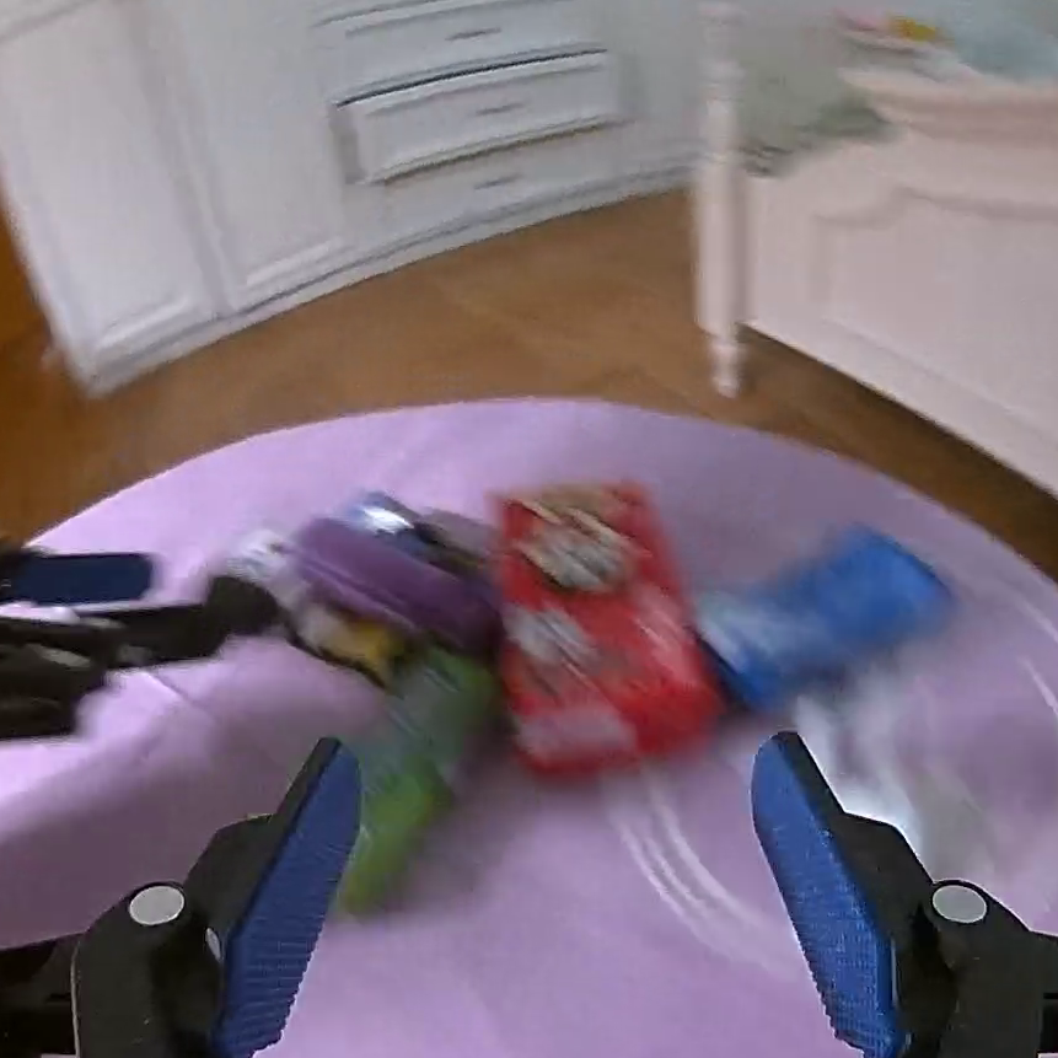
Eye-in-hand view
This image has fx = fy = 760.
[request] Width across the red carton, please. Round it.
[reply] 0.05 meters
[request] What's the z-distance of the red carton from the camera? Round it.
[reply] 0.20 meters
